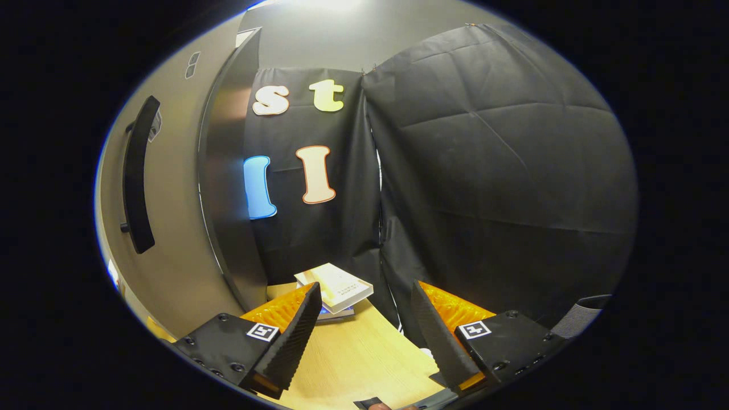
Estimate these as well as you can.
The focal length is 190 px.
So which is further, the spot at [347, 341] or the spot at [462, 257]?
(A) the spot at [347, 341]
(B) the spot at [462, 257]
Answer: B
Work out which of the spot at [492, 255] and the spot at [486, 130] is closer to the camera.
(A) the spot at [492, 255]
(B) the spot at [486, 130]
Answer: B
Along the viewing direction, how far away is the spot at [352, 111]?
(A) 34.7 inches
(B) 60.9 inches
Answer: A
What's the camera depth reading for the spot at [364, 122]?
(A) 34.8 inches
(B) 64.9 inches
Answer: A
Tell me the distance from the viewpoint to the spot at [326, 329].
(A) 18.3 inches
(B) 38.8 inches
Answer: A
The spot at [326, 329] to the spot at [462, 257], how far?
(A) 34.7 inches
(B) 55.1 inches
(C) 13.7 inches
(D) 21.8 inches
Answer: D
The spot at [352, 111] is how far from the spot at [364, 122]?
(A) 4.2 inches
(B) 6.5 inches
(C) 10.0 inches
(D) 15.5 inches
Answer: A
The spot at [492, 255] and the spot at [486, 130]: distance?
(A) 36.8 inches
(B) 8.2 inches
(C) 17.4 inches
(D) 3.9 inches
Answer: C
